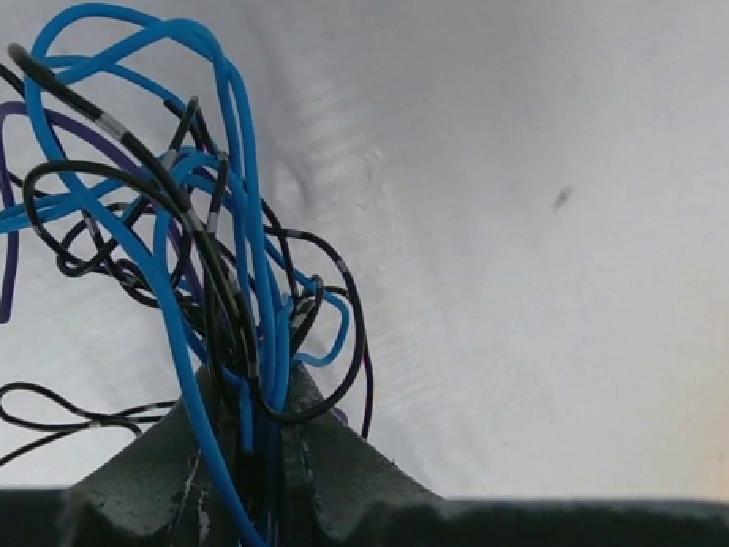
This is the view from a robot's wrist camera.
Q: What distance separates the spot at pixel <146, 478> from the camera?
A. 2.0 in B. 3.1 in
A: B
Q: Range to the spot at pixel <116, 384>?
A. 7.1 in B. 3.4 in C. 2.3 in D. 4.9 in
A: A
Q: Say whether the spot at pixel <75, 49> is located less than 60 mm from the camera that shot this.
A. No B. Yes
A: A
